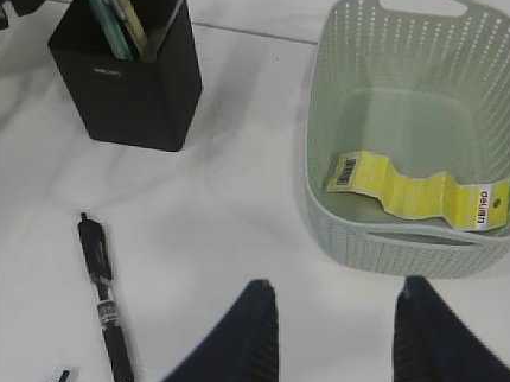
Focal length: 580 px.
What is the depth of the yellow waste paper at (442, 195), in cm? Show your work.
Actual size: about 12.9 cm
Endpoints: (334, 174), (506, 209)
Size in pixels = sqrt((506 - 334)^2 + (209 - 174)^2) = 176 px
Depth = focal length * actual size / size in pixels = 580 * 12.9 / 176 = 42.5 cm
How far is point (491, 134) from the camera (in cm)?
46.8
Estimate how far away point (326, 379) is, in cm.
37.5
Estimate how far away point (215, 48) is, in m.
0.534
